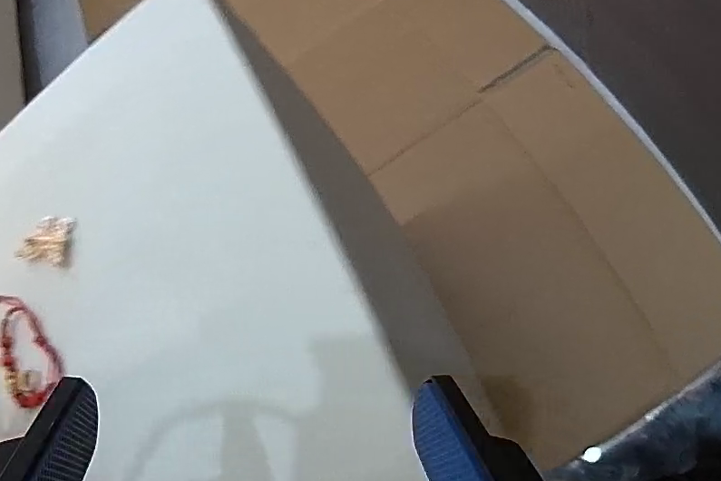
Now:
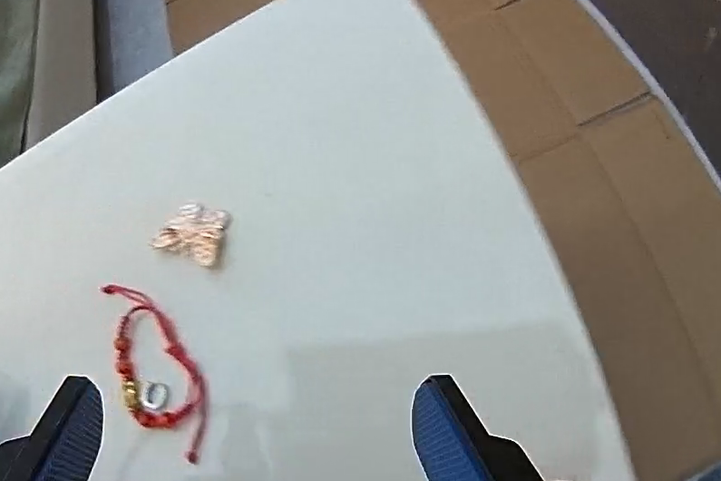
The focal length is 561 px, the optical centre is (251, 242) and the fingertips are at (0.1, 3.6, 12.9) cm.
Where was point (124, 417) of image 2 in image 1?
[10, 403]
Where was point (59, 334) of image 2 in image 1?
out of view
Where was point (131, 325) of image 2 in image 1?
[10, 325]
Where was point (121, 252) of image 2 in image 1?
out of view
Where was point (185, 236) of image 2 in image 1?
[41, 243]
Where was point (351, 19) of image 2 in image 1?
[164, 34]
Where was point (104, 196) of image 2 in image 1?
out of view
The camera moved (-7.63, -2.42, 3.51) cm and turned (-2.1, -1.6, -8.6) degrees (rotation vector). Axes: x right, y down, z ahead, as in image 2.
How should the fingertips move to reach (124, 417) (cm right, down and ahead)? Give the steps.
In image 1: (10, 403)
Lens distortion: too large to triangulate
Estimated depth: about 25.0 cm
Right of the camera: about -5.9 cm
Down from the camera: about 8.2 cm
Offset = (right, down, depth) - fingertips = (-5.9, 8.2, 25.0) - (0.1, 3.6, 12.9) = (-6.0, 4.6, 12.1) cm
If I closed now, would that point be between the fingertips? no
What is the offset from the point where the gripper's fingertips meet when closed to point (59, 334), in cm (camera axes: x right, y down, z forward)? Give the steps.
In image 1: out of view, so can't triangulate
Estimated depth: about 29.1 cm
Right of the camera: about -10.5 cm
Down from the camera: about 5.0 cm
Offset = (right, down, depth) - fingertips = (-10.5, 5.0, 29.1) - (0.1, 3.6, 12.9) = (-10.6, 1.4, 16.2) cm
If I closed now, would that point be between the fingertips? no
